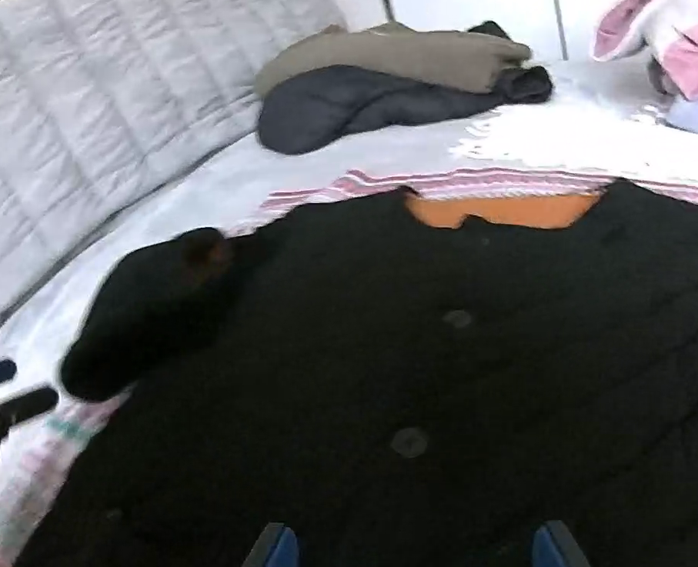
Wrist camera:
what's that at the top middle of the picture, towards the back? it's a couple of folded or rolled pieces of cloth, one olive-brown and one dark grey.
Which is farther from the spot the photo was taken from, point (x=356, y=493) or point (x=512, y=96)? Point (x=512, y=96)
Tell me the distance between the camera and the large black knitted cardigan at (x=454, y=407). 244 millimetres
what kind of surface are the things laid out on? looks like a bed with a light cover
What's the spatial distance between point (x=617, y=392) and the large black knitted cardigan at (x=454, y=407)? 91 millimetres
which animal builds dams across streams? a beaver
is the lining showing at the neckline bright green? no, it's orange
